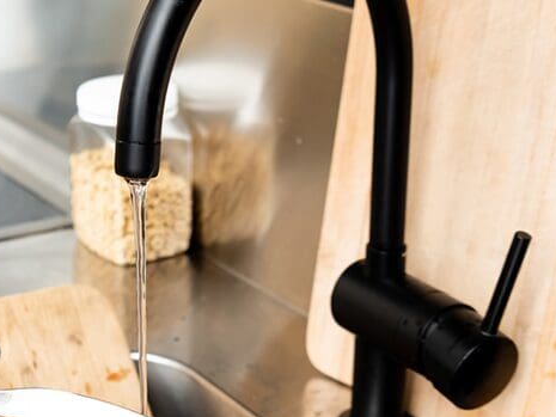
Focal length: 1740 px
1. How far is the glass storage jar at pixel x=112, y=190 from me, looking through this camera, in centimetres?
139.2 cm
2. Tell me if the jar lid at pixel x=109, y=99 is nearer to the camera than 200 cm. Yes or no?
yes
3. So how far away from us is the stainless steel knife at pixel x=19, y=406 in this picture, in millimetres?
1008 mm
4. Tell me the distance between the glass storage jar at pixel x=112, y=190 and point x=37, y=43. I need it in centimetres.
32.5 cm
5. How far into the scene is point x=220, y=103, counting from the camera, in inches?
54.7 in
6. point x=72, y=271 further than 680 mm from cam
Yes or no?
yes
